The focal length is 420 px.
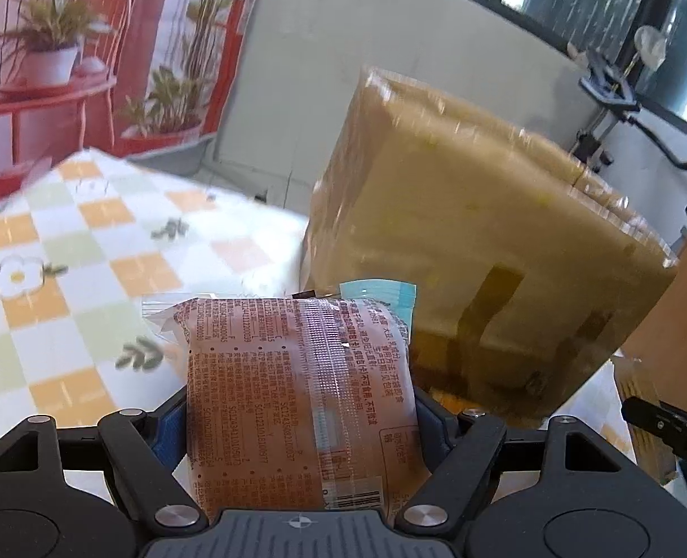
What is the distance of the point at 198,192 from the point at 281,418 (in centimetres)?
44.0

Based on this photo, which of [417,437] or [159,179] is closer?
[417,437]

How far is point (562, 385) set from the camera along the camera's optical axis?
367mm

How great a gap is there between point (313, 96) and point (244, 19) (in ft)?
1.463

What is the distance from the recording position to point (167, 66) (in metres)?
1.009

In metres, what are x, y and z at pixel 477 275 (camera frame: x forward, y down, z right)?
(0.286, -0.003, 0.094)

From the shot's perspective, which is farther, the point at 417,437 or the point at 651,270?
the point at 651,270

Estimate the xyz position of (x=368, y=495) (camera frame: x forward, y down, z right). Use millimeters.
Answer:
(112, 63, 9)

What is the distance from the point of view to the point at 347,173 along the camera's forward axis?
316 mm

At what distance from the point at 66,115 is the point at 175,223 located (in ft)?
2.220

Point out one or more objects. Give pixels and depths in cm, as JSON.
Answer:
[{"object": "checked tablecloth", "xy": [44, 272], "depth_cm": 30.9}]

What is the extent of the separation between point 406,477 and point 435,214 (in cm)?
17.9

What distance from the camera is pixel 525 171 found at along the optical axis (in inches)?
9.47

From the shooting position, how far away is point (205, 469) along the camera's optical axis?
4.28 inches

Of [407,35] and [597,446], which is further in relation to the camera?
[407,35]

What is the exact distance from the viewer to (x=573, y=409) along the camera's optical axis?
440mm

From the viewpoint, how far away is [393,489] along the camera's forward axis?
0.375 ft

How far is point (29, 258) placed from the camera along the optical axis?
1.020ft
